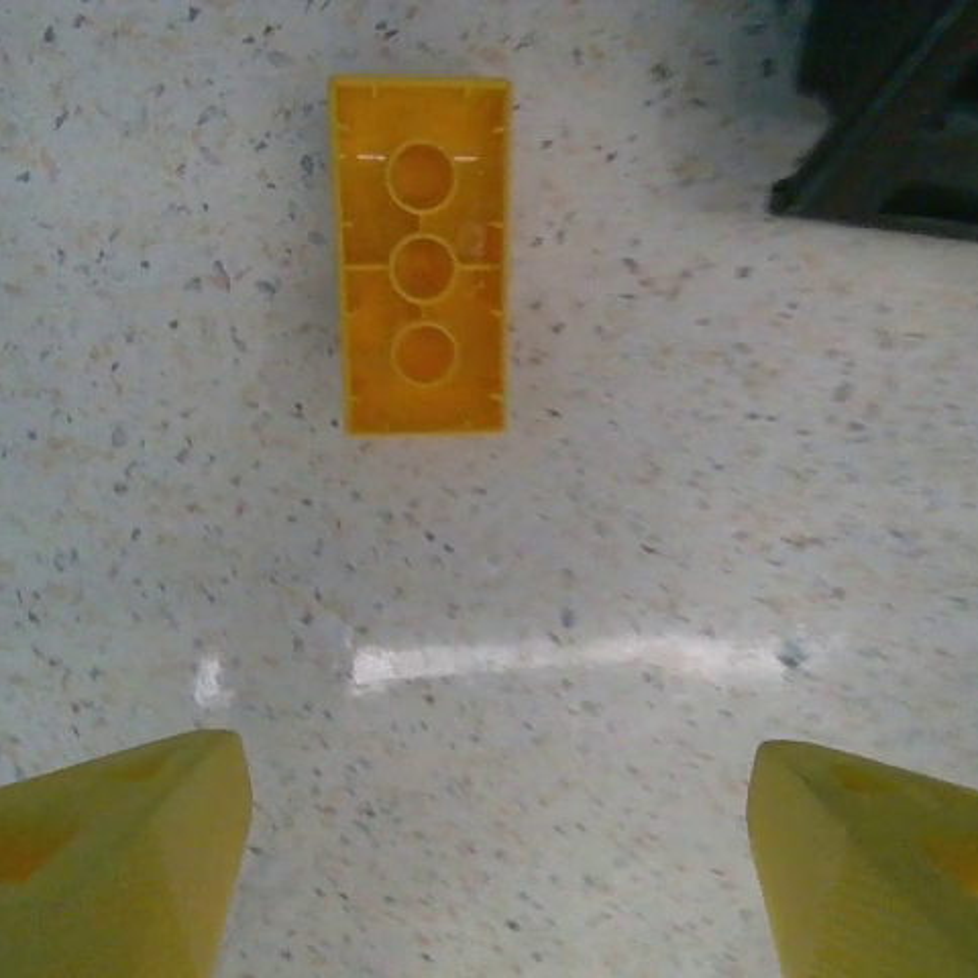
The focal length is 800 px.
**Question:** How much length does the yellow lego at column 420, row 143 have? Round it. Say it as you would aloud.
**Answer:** Six centimetres.

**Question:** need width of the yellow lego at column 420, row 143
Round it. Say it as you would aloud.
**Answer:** Three centimetres.

